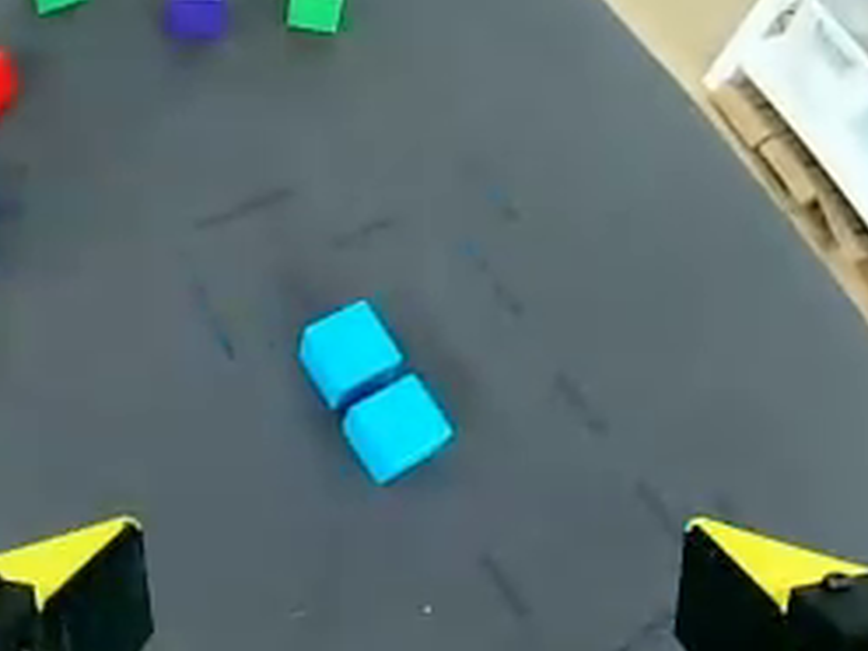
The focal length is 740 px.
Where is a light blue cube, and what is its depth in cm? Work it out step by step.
Pixel: (351, 351)
Endpoints: (313, 376), (387, 330)
Size in the image = sqrt((387 - 313)^2 + (376 - 330)^2) = 87 px
Physical size: about 3.6 cm
Distance from the camera = focal length * physical size / size in the image = 740 * 3.6 / 87 = 30.6 cm
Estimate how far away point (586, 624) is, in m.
0.292
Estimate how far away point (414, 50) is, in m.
0.435
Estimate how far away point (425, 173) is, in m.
0.390
